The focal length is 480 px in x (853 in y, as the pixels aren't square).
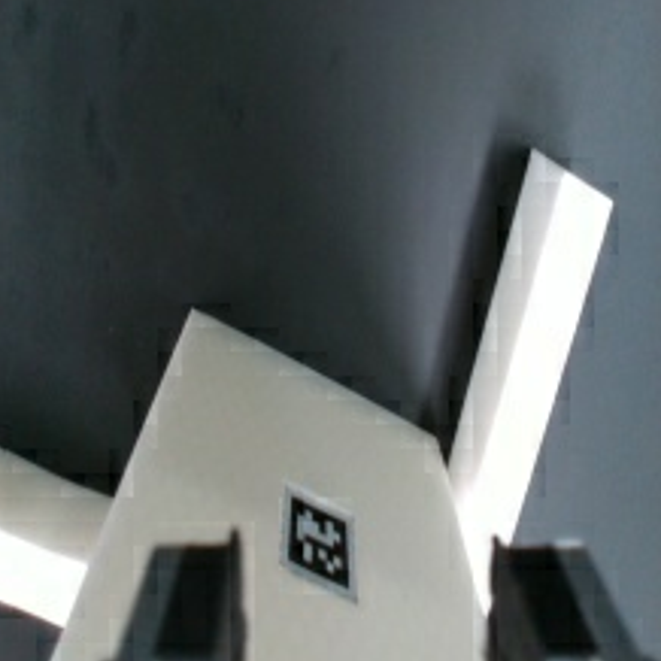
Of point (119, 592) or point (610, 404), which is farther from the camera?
point (610, 404)

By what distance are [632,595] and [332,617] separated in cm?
20.1

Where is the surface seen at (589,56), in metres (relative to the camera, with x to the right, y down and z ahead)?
(0.106, -0.063, 0.196)

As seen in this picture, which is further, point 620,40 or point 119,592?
point 620,40

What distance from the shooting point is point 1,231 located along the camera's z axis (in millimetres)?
205

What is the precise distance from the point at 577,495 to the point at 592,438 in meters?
0.018

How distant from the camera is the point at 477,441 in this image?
207mm

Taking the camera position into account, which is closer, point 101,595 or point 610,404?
point 101,595

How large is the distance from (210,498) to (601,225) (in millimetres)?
151

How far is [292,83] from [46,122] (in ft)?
0.330

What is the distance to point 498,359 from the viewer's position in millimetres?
201

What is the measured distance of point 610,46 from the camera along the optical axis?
19.6 centimetres

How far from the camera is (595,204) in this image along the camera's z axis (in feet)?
0.586

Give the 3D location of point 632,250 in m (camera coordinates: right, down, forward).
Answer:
(0.134, -0.020, 0.214)

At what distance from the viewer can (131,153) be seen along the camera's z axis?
199mm

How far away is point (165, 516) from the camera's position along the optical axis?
133 millimetres

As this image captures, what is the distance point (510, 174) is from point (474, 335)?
43mm

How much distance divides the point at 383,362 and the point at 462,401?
4.0 cm

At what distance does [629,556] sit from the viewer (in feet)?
0.810

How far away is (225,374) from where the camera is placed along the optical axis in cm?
18.9

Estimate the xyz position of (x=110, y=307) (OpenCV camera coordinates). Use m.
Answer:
(-0.097, -0.006, 0.213)
